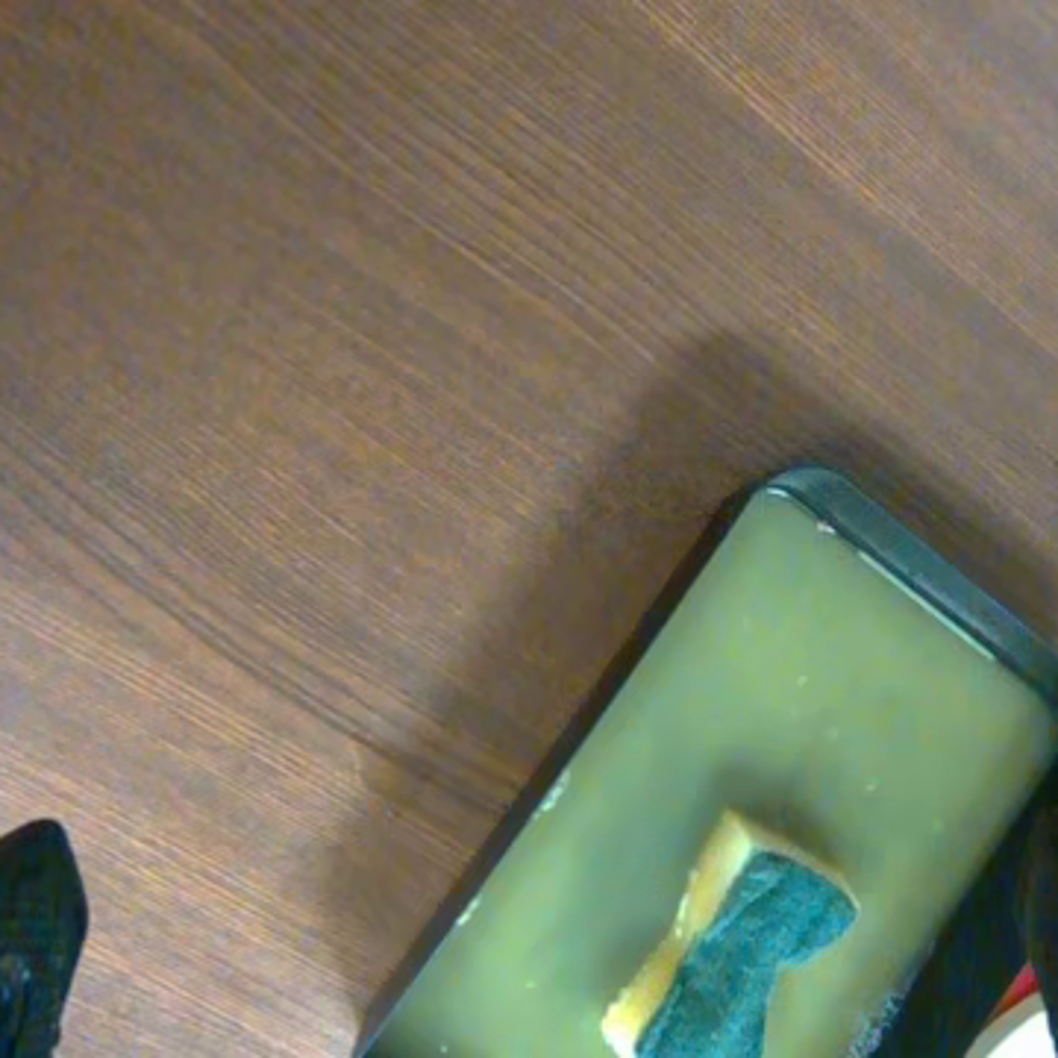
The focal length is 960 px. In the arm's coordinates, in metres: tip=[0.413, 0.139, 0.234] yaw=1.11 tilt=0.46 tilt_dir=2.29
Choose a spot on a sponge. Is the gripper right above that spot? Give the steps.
Sponge: at (768, 906)
Spot straight below the gripper: (427, 607)
Gap right in the image ≈ 0.117 m
Gap up in the image ≈ -0.104 m
Image right, in the arm's axes = (cos(yaw), sin(yaw)) = (cos(1.11), sin(1.11)) = (0.445, 0.896)
Image up, in the arm's axes = (-sin(yaw), cos(yaw)) = (-0.896, 0.445)
Move = gap right · image right + gap up · image up = 0.117 · (0.445, 0.896) + (-0.104) · (-0.896, 0.445) = (0.145, 0.059) m
New position = tip + move = (0.413, 0.139) + (0.145, 0.059) = (0.558, 0.198) m
Length of the move = √(0.145² + 0.059²) = 0.157 m
Lined up (within 0.02 m)? 0.157 ≥ 0.02, so no
